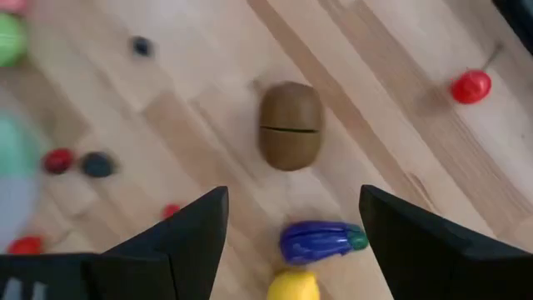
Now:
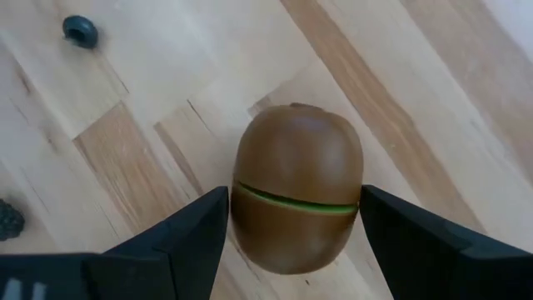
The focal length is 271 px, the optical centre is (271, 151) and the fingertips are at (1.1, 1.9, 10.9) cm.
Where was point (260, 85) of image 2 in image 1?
[251, 72]
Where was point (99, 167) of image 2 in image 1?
[158, 129]
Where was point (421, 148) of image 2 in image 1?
[346, 101]
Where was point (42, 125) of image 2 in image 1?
[119, 108]
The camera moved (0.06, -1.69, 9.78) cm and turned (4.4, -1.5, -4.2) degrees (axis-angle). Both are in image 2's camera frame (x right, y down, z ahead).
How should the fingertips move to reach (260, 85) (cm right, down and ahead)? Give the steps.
In image 1: (251, 72)
Lens distortion: small
Corrected for the turn = (251, 72) rotated by (-4.4, 1.5, 4.2) degrees = (263, 93)
Disparity in y = 93 - 85 = 8 px, too small to triangulate
Depth by eye ≈ 13.4 cm
Right of the camera = (x - centre x) × depth / focal length = (260 - 271) × 13.4 / 271 = -0.5 cm
Down from the camera = (y - centre y) × depth / focal length = (85 - 151) × 13.4 / 271 = -3.3 cm
Offset = (right, down, depth) - fingertips = (-0.5, -3.3, 13.4) - (1.1, 1.9, 10.9) = (-1.6, -5.2, 2.5) cm
Is that point where the fingertips would close? no
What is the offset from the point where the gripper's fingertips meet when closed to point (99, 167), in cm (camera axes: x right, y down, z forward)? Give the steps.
In image 1: (158, 129)
Lens distortion: small
Corrected for the turn = (158, 129) rotated by (-4.4, 1.5, 4.2) degrees = (168, 142)
Disparity in x = 168 - 99 = 69 px
Pixels from centre = 168 - 271 = -103 px
Depth = (focal length × move right - pixels from centre × move ahead) / disparity = (271 × 0.06 - (-103) × 9.78) / 69 = (16.26 - (-1007.34)) / 69 = 1023.6 / 69 = 14.8 cm
Right of the camera = (x - centre x) × depth / focal length = (99 - 271) × 14.8 / 271 = -9.4 cm
Down from the camera = (y - centre y) × depth / focal length = (167 - 151) × 14.8 / 271 = 0.9 cm
Offset = (right, down, depth) - fingertips = (-9.4, 0.9, 14.8) - (1.1, 1.9, 10.9) = (-10.5, -1.0, 3.9) cm
Is that point where the fingertips would close? no
